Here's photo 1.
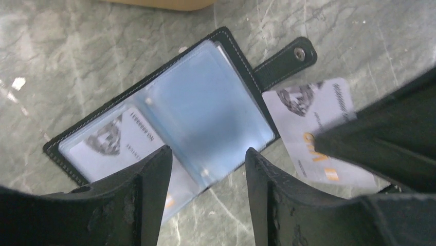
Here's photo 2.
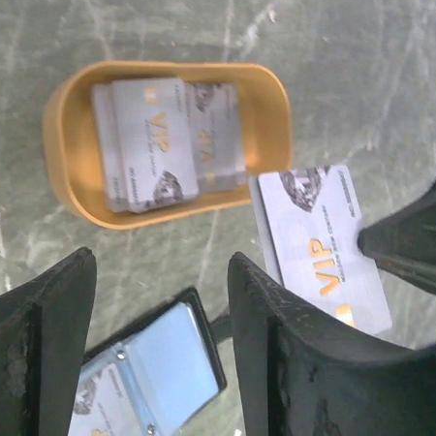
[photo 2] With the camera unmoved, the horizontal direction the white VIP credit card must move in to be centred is right.
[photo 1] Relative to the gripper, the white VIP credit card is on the right.
